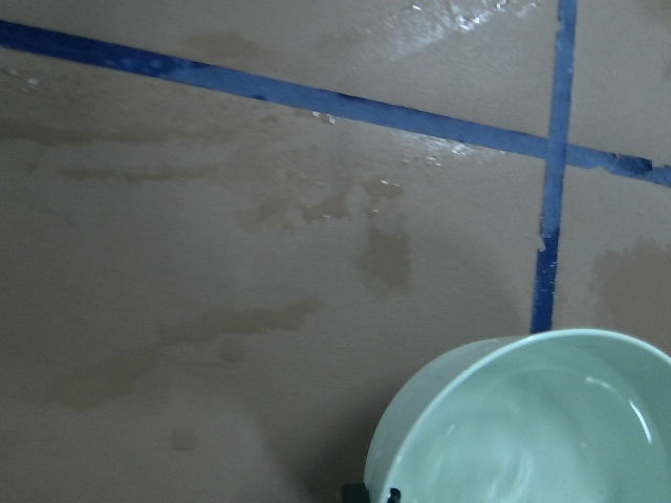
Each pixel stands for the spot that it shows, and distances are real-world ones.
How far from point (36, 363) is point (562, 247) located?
0.717ft

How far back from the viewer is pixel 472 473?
187 millimetres

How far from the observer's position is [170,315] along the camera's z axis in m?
0.186

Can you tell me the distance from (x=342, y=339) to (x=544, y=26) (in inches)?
6.67

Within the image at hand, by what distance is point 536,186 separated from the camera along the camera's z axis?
0.218m

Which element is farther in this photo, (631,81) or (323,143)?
(631,81)

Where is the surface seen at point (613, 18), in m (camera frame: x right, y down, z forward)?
(0.132, -0.113, 0.231)

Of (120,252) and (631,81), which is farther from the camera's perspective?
(631,81)

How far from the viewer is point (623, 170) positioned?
0.746 feet

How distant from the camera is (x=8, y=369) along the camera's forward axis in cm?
17.4

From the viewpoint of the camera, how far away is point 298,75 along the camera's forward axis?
0.656ft

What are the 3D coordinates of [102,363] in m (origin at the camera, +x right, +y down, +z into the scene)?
(-0.086, 0.040, 0.180)

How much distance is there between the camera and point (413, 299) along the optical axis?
204 millimetres

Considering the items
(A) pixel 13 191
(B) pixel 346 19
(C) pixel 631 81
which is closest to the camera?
(A) pixel 13 191

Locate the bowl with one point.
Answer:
[420,444]

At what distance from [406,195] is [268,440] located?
114 mm

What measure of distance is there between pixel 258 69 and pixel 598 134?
0.157 meters

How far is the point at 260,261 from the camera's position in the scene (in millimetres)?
193
